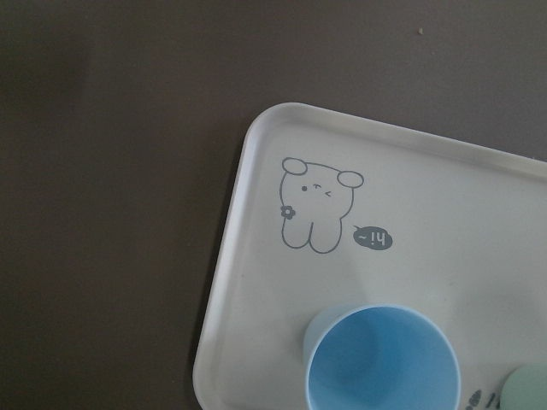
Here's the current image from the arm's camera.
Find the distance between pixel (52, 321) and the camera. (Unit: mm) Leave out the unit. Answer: 263
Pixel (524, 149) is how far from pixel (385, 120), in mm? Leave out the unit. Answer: 109
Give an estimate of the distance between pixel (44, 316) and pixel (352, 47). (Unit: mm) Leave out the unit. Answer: 290
